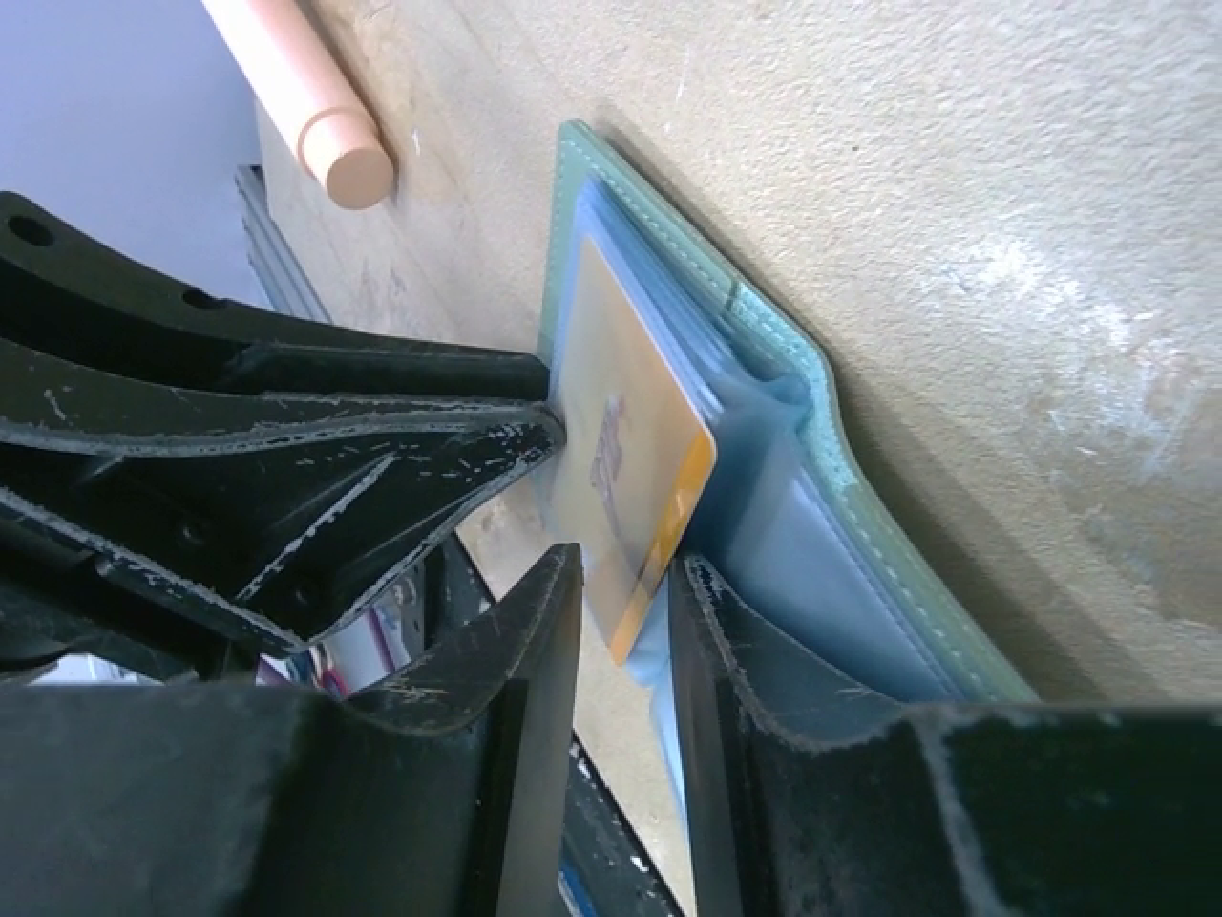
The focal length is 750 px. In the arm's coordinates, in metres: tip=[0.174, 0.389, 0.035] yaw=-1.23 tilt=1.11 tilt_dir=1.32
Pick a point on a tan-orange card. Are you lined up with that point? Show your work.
Tan-orange card: at (634, 467)
Spot straight below the gripper: (645, 553)
Gap right in the image: about -0.002 m
Gap up in the image: about 0.019 m
Image right, in the arm's axes = (cos(yaw), sin(yaw)) = (cos(-1.23), sin(-1.23)) = (0.334, -0.942)
Image up, in the arm's axes = (-sin(yaw), cos(yaw)) = (0.942, 0.334)
Move = gap right * image right + gap up * image up = -0.002 * (0.334, -0.942) + 0.019 * (0.942, 0.334) = (0.017, 0.008) m
Goal = tip + move = (0.174, 0.389) + (0.017, 0.008) = (0.191, 0.397) m
Distance to move = sqrt(0.017^2 + 0.008^2) = 0.019 m
Lined up (within 0.02 m)? 0.019 < 0.02, so yes
